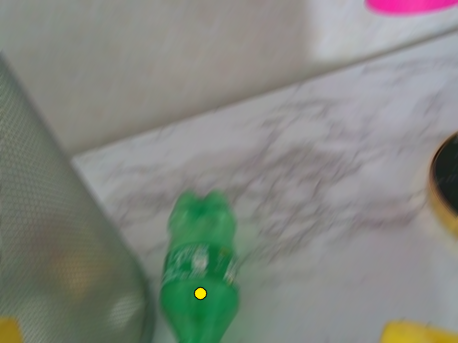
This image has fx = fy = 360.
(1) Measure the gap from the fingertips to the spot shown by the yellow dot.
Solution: 16.8 cm away.
